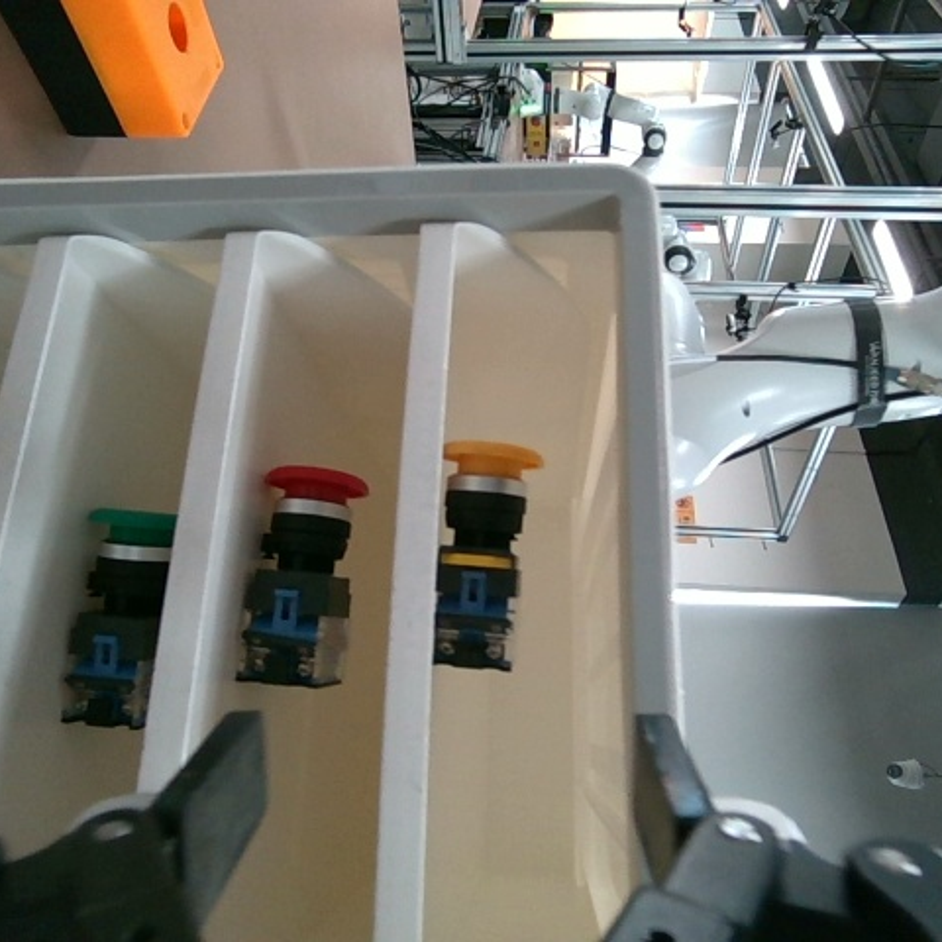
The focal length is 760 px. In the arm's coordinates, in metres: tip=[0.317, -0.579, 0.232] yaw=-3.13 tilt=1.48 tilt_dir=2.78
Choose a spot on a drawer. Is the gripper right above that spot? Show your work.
Drawer: at (540, 393)
Going straight down, the gripper lands: left of the picture
Gap right in the picture ≈ 0.208 m
Gap up in the picture ≈ 0.010 m
Picture right, in the arm's axes = (cos(yaw), sin(yaw)) = (cos(-3.13), sin(-3.13)) = (-1.000, -0.012)
Picture up, in the arm's axes = (-sin(yaw), cos(yaw)) = (0.012, -1.000)
Move = gap right · picture right + gap up · picture up = 0.208 · (-1.000, -0.012) + 0.010 · (0.012, -1.000) = (-0.208, -0.012) m
New position = tip + move = (0.317, -0.579) + (-0.208, -0.012) = (0.109, -0.591) m
Distance to move = √((-0.208)² + (-0.012)²) = 0.208 m
Lined up (within 0.02 m)? 0.208 ≥ 0.02, so no
